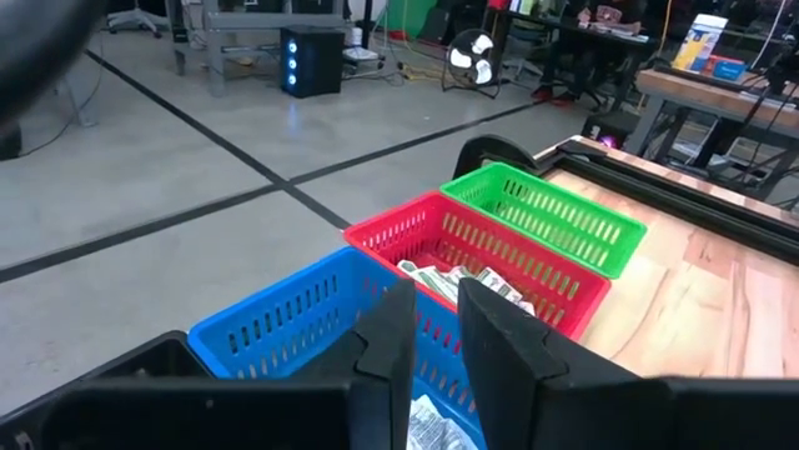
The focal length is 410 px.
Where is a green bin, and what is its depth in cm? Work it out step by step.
Location: (581, 229)
Opposite edges: (471, 173), (631, 253)
Span in pixels = sqrt((631 - 471)^2 + (253 - 173)^2) = 179 px
Actual span: about 15.3 cm
Depth = focal length * actual span / span in pixels = 410 * 15.3 / 179 = 35.0 cm
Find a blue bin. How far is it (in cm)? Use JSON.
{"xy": [256, 341], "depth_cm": 21.9}
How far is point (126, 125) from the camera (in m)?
2.449
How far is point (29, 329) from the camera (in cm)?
121.2
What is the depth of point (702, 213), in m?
0.494
